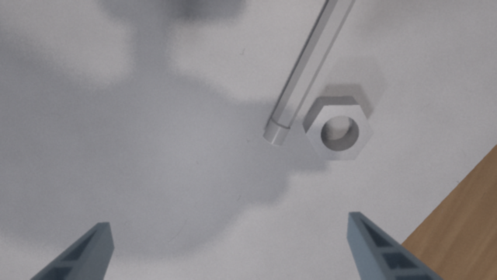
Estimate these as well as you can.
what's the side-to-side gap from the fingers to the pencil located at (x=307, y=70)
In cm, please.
Probably 3.2 cm right.
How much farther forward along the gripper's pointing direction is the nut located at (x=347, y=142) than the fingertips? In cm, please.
Around 7.8 cm forward.
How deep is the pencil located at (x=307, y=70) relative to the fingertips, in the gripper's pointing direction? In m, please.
Roughly 0.077 m.
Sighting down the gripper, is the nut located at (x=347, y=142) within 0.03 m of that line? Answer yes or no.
no
